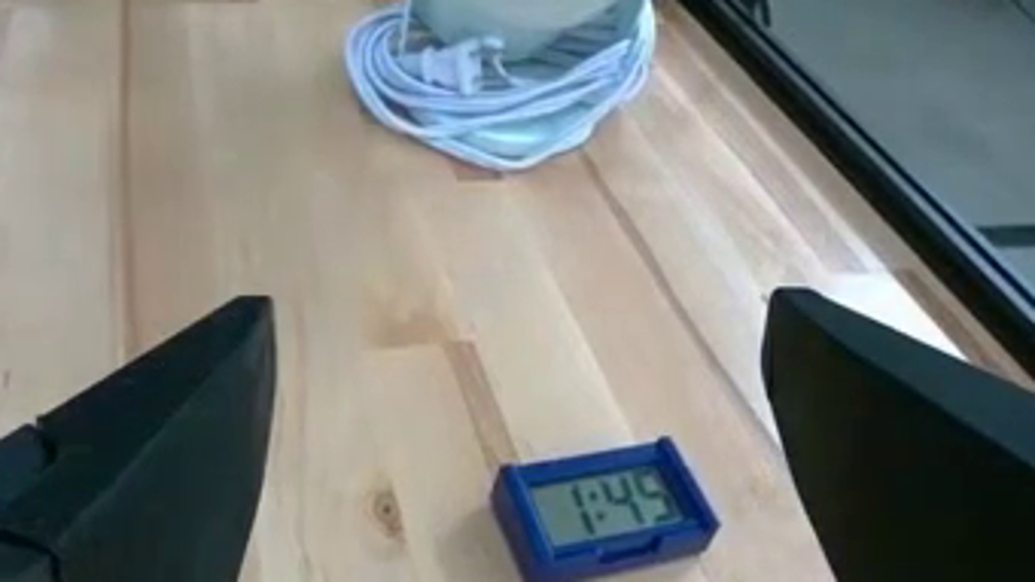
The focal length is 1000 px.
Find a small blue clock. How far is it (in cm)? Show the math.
Position in the image: (601, 516)
Opposite edges: (506, 532), (698, 487)
Size in the image = sqrt((698 - 506)^2 + (532 - 487)^2) = 197 px
Real size: about 6.3 cm
Depth = focal length * real size / size in the image = 1000 * 6.3 / 197 = 32.0 cm
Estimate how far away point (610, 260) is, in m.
0.422
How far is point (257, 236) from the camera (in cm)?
39.7
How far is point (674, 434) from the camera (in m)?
0.348
